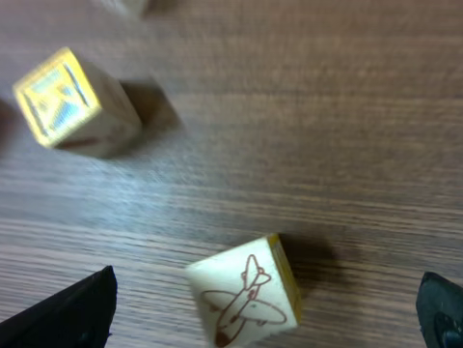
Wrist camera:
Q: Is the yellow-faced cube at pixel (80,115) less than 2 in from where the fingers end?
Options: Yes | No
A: No
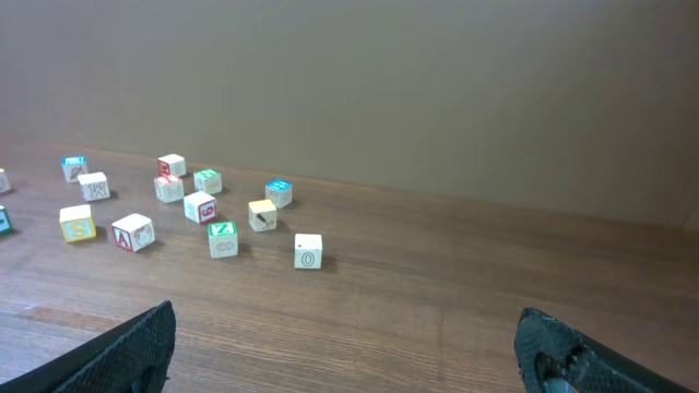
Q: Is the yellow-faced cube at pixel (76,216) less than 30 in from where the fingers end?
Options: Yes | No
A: Yes
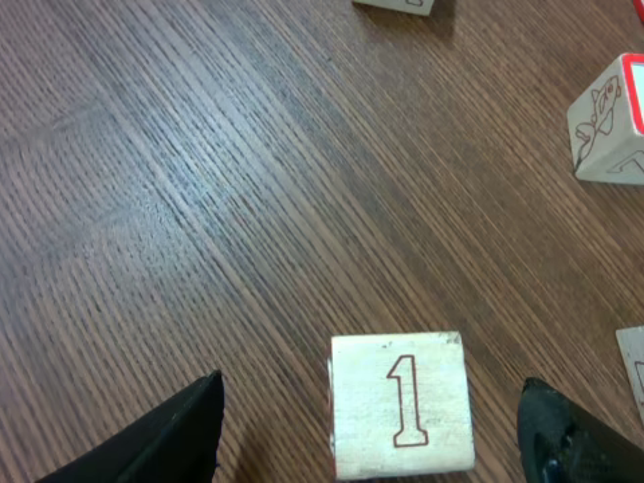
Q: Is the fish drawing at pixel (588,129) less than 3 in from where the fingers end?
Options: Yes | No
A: No
